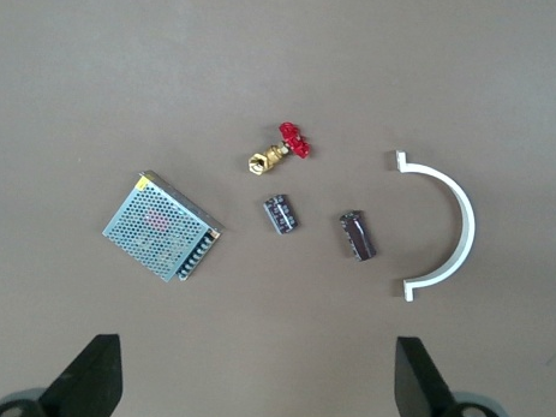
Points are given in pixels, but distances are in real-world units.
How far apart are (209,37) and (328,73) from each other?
0.16 m

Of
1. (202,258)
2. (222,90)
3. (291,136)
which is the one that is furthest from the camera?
(202,258)

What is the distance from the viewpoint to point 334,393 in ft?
2.23

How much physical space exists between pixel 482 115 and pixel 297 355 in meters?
0.41

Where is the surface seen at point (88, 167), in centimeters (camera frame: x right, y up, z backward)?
(-26.2, 5.7, -64.5)

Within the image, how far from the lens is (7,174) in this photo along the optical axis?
657mm

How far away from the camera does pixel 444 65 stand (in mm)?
577

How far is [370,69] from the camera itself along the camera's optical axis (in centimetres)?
58.6

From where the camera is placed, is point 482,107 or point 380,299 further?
point 380,299

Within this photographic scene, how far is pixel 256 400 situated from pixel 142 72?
0.49m

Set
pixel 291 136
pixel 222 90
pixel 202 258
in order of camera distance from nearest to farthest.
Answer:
pixel 291 136
pixel 222 90
pixel 202 258

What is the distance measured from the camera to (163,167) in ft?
2.08

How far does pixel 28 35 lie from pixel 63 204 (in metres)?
0.23

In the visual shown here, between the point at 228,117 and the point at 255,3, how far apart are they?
0.15 m

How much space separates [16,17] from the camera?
61.2 centimetres

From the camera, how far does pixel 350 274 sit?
0.64 metres

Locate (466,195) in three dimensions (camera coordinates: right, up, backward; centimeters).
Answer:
(24.8, 1.8, -60.7)

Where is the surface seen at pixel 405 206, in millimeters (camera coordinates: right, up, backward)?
(170, 4, -617)

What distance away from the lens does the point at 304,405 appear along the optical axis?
2.255 feet

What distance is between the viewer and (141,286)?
26.48 inches

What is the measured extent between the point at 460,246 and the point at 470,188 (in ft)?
0.26

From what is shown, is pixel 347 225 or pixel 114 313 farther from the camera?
pixel 114 313
